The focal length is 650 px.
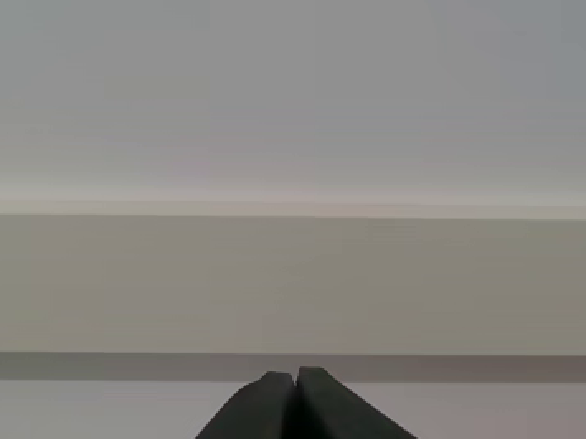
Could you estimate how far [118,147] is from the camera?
18.24 inches

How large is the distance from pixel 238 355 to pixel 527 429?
0.259m

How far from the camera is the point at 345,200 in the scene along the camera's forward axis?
19.38 inches

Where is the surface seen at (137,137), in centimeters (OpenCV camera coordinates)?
(-11.1, -5.8, 46.4)

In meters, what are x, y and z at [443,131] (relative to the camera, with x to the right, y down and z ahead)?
(0.107, -0.062, 0.491)

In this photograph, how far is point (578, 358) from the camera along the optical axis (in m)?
0.552

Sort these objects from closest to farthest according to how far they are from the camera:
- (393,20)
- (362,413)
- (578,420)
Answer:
(362,413), (393,20), (578,420)

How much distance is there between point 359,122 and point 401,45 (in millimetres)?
59

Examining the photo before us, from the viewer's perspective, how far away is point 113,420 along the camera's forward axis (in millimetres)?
516

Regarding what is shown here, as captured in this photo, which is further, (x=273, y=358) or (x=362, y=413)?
(x=273, y=358)

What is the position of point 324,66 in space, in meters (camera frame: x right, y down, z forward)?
(0.020, -0.105, 0.470)

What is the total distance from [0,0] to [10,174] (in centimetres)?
11.7

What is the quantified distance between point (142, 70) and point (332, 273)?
0.198m

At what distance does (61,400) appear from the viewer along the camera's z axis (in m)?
0.506

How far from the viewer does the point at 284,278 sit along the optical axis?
48.1 cm

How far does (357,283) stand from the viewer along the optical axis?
48.9 centimetres

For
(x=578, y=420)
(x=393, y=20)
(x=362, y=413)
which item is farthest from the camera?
(x=578, y=420)

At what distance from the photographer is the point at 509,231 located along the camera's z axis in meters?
0.494

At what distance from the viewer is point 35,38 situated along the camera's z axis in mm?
441

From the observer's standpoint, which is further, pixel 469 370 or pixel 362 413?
pixel 469 370

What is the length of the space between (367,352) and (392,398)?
63 millimetres

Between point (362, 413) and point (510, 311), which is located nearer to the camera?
point (362, 413)

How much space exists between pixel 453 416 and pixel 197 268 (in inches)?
10.10
